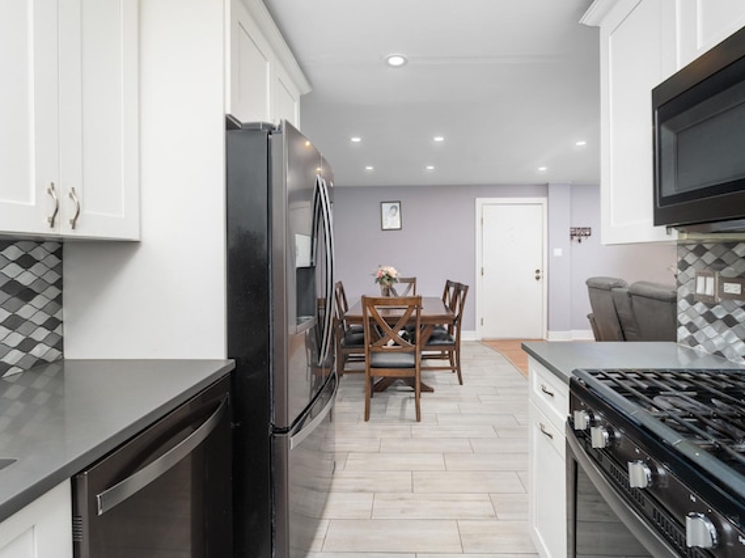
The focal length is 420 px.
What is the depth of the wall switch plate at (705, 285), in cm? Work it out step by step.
Edges: (706, 270), (706, 303)
Real span ≈ 12.3 cm
Apparent span = 303 - 270 = 33 px
Depth = focal length * real span / apparent span = 420 * 12.3 / 33 = 156.5 cm
